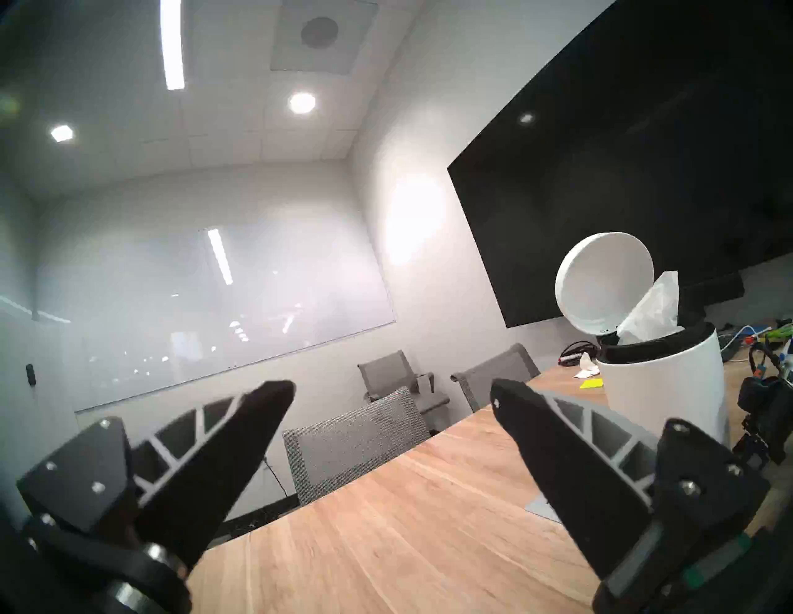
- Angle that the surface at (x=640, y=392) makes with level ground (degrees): 88
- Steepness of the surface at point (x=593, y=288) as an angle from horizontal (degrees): 64
